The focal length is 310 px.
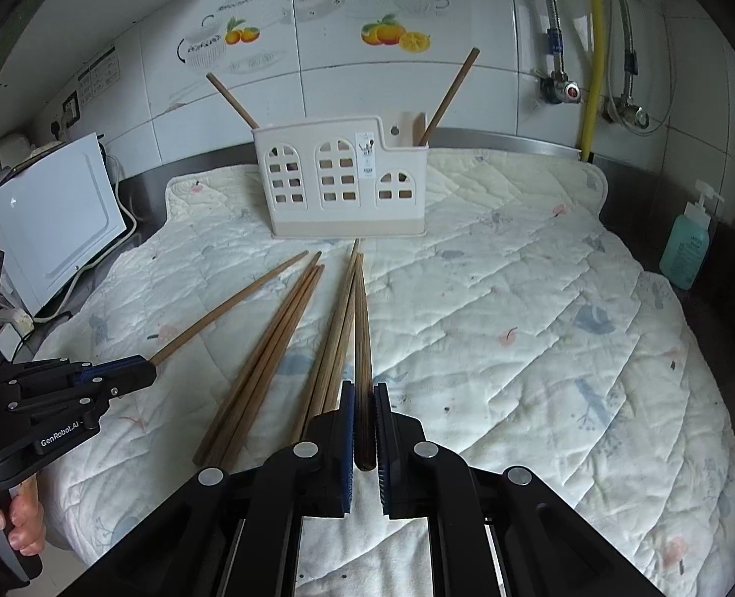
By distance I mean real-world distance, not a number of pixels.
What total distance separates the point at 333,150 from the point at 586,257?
322mm

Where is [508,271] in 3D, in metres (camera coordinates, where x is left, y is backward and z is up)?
(-0.142, -0.285, 0.028)

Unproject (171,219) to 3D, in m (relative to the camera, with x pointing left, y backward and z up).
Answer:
(0.382, -0.496, 0.160)

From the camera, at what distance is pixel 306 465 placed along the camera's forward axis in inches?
2.71

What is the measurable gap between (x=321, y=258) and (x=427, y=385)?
18.7 centimetres

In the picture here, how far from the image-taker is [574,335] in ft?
0.68

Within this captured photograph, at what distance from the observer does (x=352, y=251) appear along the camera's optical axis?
0.33 meters

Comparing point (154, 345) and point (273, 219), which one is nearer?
point (154, 345)

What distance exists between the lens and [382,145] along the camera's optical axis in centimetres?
28.6

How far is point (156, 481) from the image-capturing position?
0.13 m

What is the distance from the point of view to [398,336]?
0.734 feet

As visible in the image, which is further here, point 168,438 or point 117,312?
point 117,312

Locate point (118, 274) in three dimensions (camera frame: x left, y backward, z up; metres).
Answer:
(0.371, -0.345, 0.042)

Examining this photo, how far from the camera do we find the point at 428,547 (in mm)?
109

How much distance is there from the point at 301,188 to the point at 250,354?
200 mm

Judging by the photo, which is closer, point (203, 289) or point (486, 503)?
point (486, 503)

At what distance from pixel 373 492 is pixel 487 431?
2.91 inches

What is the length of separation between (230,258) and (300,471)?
12.76 inches

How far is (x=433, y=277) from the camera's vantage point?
0.28 metres

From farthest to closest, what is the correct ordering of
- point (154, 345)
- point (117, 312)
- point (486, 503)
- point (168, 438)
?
point (117, 312) → point (154, 345) → point (168, 438) → point (486, 503)

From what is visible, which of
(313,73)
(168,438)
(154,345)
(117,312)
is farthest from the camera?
(313,73)

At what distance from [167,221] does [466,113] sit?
576 millimetres

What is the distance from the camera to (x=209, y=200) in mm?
483
